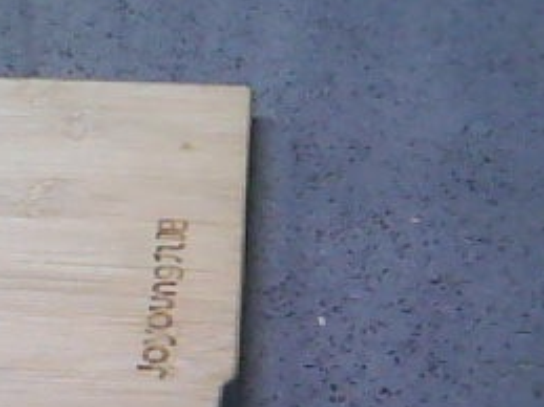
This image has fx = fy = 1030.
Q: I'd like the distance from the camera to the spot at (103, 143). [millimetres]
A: 375 mm
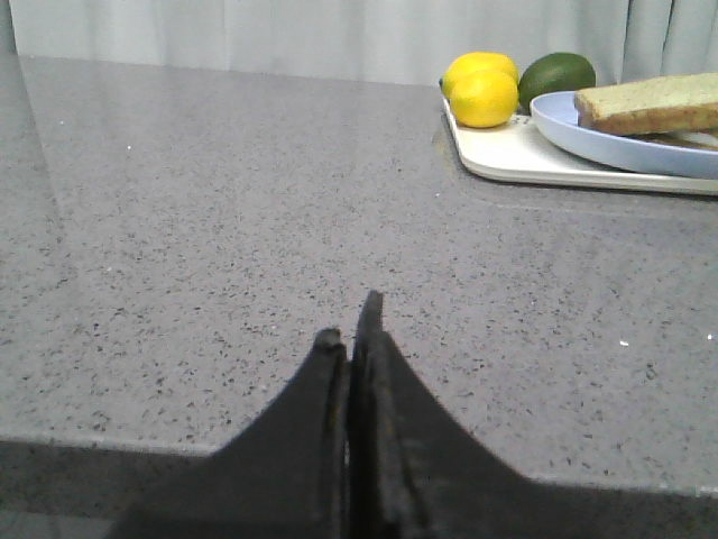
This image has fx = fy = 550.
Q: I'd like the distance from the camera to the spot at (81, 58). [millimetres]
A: 762 mm
